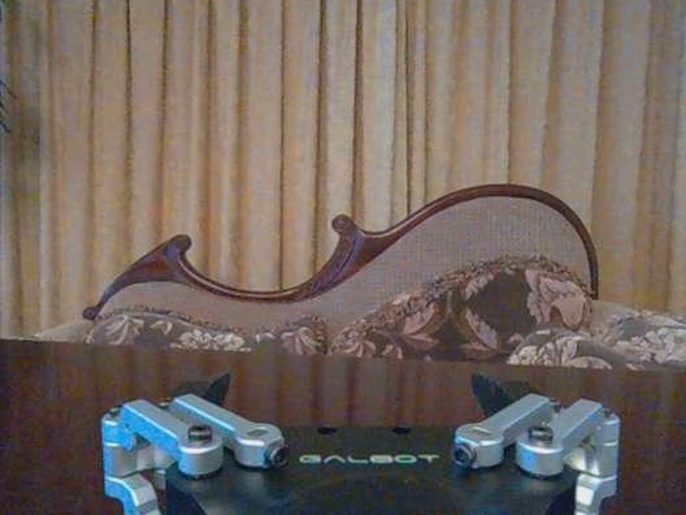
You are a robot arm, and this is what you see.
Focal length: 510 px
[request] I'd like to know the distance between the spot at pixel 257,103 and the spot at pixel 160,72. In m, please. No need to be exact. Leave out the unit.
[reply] 0.47
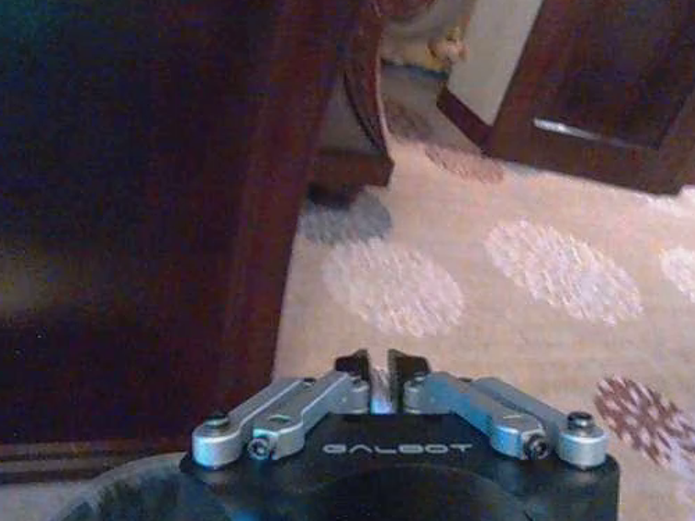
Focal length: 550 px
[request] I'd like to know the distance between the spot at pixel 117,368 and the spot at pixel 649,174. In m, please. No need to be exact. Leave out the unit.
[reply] 2.00
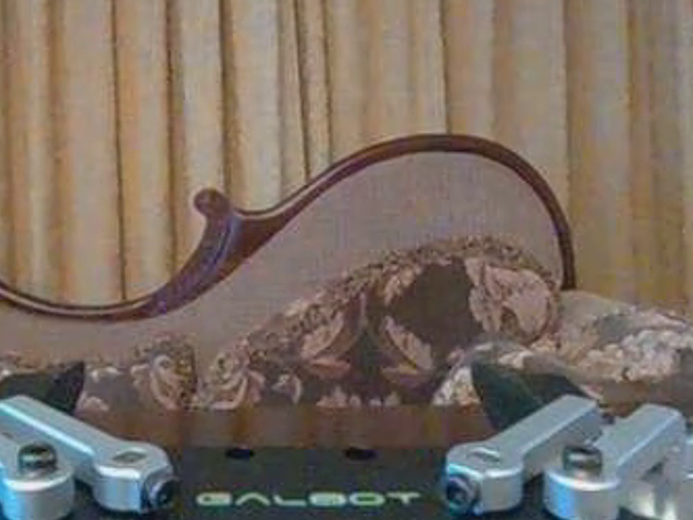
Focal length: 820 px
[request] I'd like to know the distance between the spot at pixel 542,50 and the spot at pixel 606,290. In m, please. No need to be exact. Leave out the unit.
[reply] 0.72
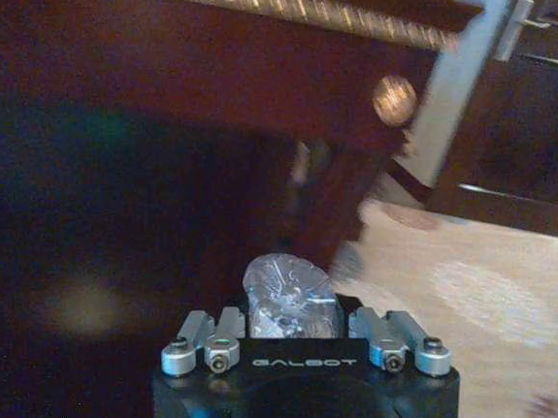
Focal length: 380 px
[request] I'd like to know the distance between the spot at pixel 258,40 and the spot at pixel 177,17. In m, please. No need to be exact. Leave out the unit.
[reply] 0.07
